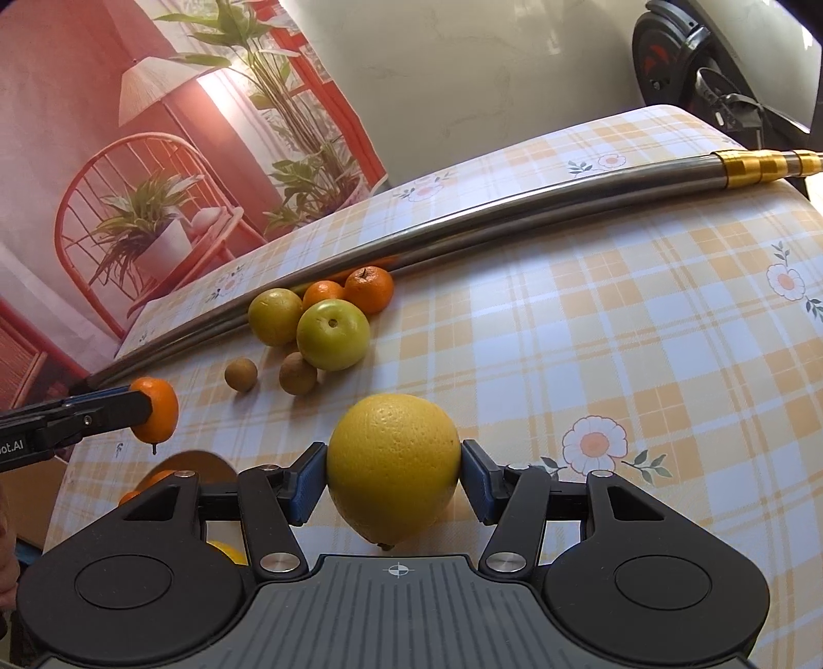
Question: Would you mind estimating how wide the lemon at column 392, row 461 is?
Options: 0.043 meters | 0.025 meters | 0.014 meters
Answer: 0.043 meters

